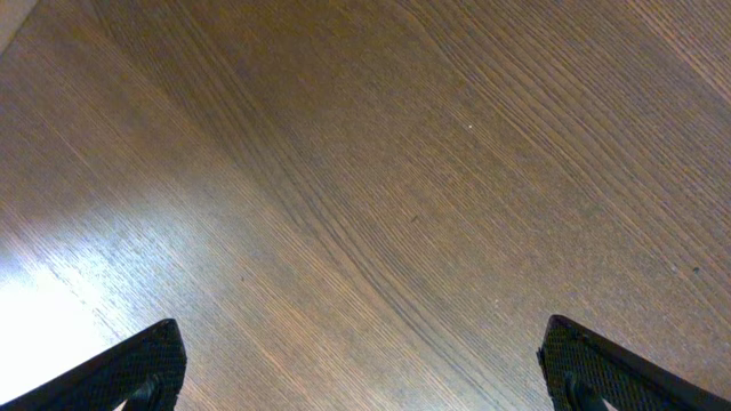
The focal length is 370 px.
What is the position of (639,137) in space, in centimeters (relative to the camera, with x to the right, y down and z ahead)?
(19.2, -4.9, 26.0)

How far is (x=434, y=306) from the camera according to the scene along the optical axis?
0.954 feet

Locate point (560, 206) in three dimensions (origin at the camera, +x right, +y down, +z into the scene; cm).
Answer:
(14.2, 0.0, 27.1)

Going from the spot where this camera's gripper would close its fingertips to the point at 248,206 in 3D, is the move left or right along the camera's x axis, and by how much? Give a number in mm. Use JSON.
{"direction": "left", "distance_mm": 97}

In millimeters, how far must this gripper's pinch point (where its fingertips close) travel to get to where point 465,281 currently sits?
207

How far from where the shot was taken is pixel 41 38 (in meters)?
0.323

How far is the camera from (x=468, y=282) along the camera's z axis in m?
0.285

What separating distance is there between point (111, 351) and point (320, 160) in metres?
0.230

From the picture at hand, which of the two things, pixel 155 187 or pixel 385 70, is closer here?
pixel 385 70

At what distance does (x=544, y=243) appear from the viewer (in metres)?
0.275

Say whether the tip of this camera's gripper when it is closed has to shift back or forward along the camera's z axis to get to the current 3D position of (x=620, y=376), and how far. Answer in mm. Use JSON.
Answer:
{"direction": "back", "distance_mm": 28}

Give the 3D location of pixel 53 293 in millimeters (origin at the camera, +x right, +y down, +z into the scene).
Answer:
(-294, 82, 344)

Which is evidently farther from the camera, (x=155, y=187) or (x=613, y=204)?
(x=155, y=187)

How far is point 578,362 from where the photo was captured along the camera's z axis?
80 millimetres

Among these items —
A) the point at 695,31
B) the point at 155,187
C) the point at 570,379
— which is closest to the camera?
the point at 570,379

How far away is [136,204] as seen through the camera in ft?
1.058

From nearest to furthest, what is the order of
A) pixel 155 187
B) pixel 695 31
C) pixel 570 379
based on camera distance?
pixel 570 379 < pixel 695 31 < pixel 155 187

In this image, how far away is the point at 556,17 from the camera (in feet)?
0.859

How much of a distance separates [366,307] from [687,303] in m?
0.234

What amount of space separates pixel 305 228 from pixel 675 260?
0.274m

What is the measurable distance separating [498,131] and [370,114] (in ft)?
0.316

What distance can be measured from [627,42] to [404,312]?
25.3cm

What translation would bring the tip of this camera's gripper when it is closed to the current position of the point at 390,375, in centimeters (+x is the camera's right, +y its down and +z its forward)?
(1.9, 10.4, 20.6)

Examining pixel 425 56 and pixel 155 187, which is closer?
pixel 425 56

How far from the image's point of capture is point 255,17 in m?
0.293

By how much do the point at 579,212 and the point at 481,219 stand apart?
7.0cm

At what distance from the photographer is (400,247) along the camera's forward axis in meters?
0.291
